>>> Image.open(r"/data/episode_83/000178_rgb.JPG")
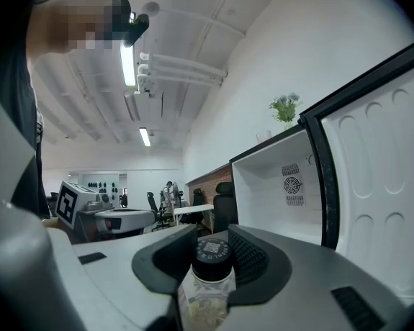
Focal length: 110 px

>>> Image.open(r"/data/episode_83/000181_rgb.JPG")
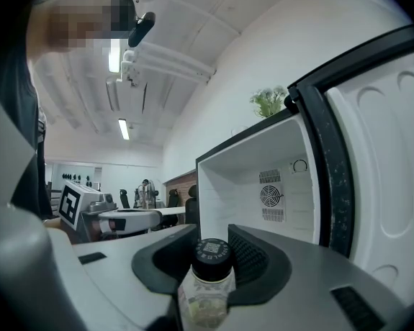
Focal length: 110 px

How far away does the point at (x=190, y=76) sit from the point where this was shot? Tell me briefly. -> That's 1.50 m.
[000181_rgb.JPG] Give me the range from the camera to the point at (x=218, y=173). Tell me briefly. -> It's 0.48 m away.
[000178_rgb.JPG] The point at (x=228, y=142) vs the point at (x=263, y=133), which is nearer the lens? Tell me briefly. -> Should be the point at (x=263, y=133).
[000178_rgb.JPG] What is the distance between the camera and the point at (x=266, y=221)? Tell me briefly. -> Depth: 0.53 m.
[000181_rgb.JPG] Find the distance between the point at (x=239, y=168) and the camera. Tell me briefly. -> Roughly 0.45 m from the viewpoint.
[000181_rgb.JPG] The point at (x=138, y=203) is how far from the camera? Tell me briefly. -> I'd estimate 3.45 m.
